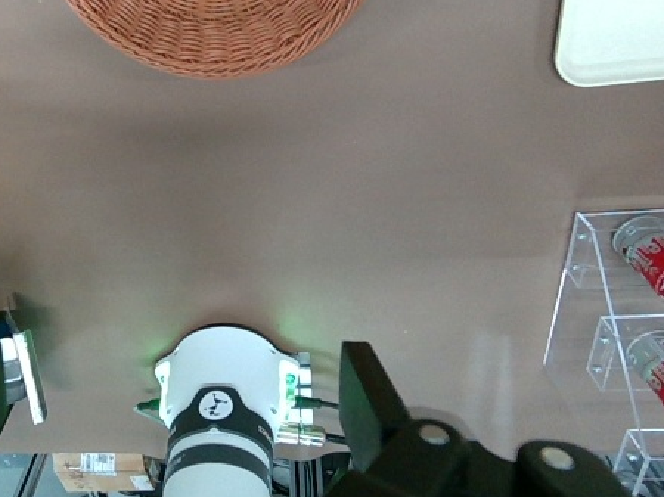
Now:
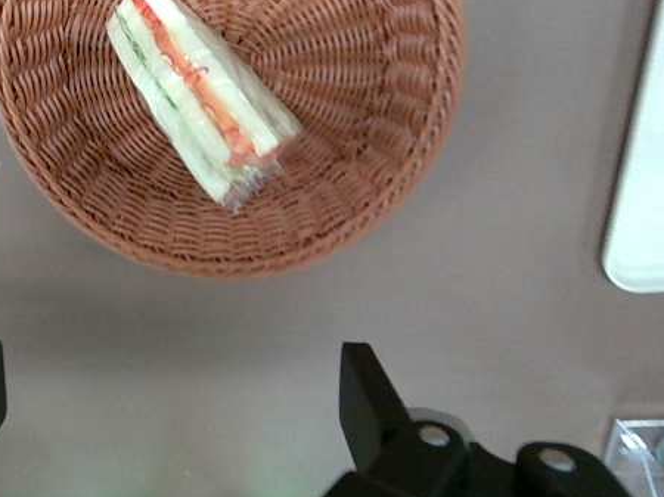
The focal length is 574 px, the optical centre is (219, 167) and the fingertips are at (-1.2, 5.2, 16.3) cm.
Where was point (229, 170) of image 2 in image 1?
out of view
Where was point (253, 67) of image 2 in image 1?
out of view
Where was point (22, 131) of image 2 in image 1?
out of view
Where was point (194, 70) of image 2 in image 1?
out of view
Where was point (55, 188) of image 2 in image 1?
[83, 5]
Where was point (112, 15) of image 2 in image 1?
out of view
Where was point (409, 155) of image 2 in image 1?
out of view
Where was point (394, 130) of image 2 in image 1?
out of view
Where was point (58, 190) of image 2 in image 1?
[86, 8]
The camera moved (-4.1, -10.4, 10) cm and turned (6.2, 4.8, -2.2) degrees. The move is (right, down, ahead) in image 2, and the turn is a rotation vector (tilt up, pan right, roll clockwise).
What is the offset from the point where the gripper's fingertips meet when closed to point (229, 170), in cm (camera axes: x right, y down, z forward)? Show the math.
Match in image 1: out of view, so can't triangulate
Depth by eye: about 30.1 cm
Right of the camera = (x - centre x) * depth / focal length = (229 - 219) * 30.1 / 574 = 0.5 cm
Down from the camera = (y - centre y) * depth / focal length = (170 - 167) * 30.1 / 574 = 0.2 cm
Offset = (right, down, depth) - fingertips = (0.5, 0.2, 30.1) - (-1.2, 5.2, 16.3) = (1.7, -5.0, 13.8) cm
Is that point where the fingertips would close? no
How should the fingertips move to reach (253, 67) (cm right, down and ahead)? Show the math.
Match in image 1: out of view, so can't triangulate
Depth by eye: about 38.7 cm
Right of the camera = (x - centre x) * depth / focal length = (253 - 219) * 38.7 / 574 = 2.3 cm
Down from the camera = (y - centre y) * depth / focal length = (67 - 167) * 38.7 / 574 = -6.7 cm
Offset = (right, down, depth) - fingertips = (2.3, -6.7, 38.7) - (-1.2, 5.2, 16.3) = (3.5, -11.9, 22.4) cm
Is that point where the fingertips would close? no
